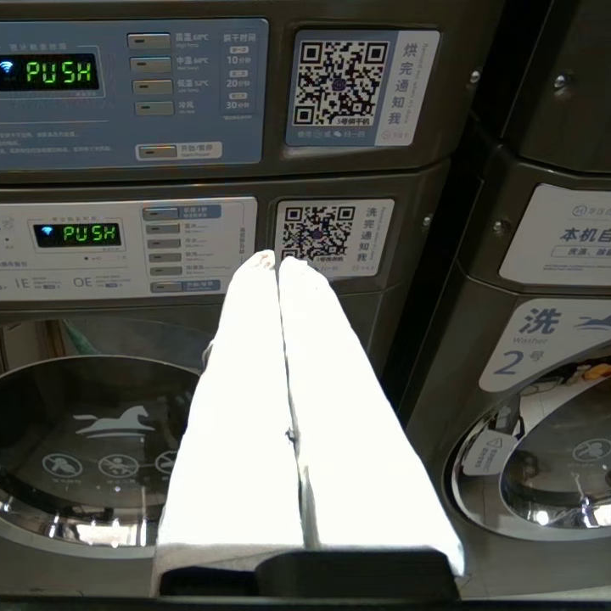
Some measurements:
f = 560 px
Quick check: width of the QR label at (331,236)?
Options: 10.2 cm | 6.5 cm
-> 10.2 cm
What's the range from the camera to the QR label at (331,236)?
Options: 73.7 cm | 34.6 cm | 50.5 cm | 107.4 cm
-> 50.5 cm
